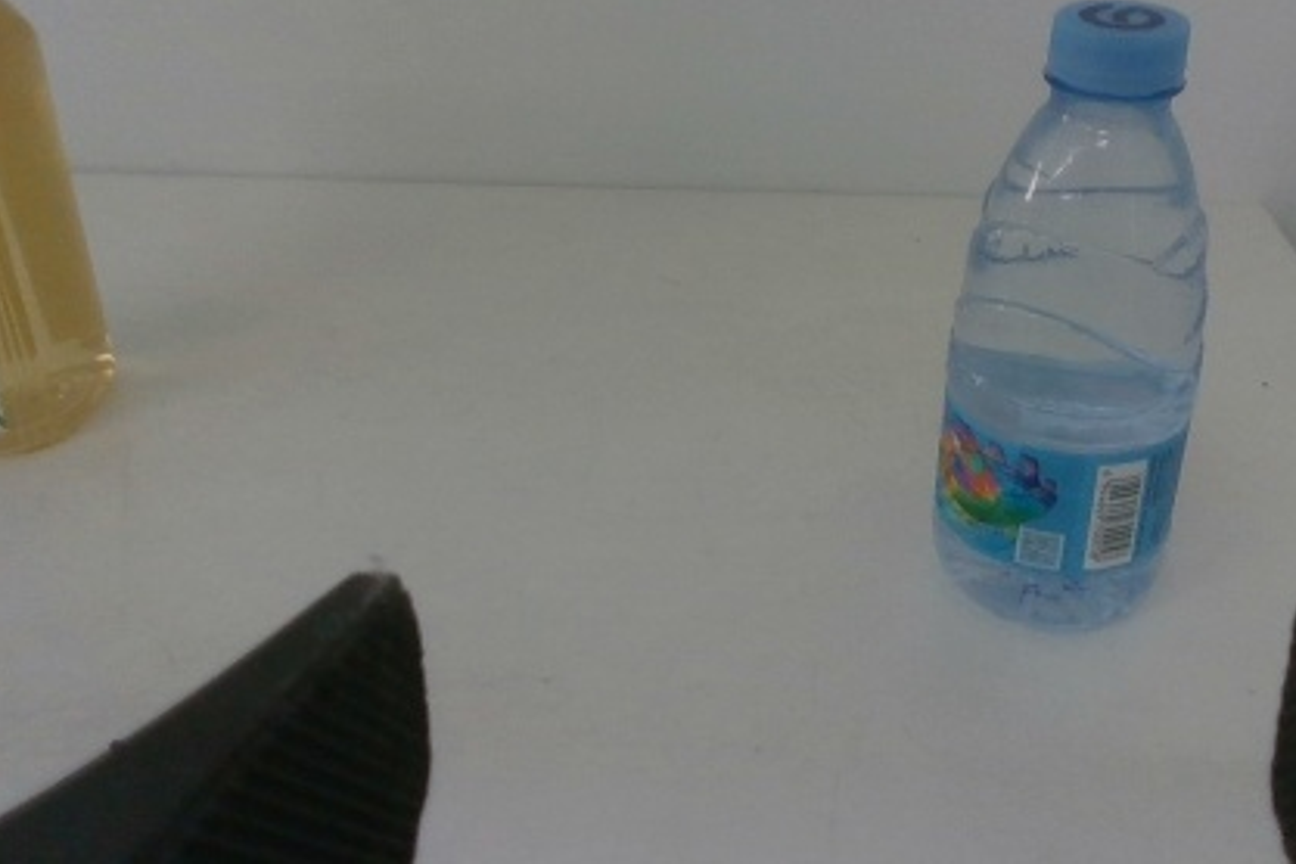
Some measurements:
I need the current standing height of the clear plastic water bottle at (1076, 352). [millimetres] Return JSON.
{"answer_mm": 161}
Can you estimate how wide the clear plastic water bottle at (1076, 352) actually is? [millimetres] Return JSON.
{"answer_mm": 60}
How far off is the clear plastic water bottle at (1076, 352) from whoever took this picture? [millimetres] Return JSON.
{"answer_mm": 340}
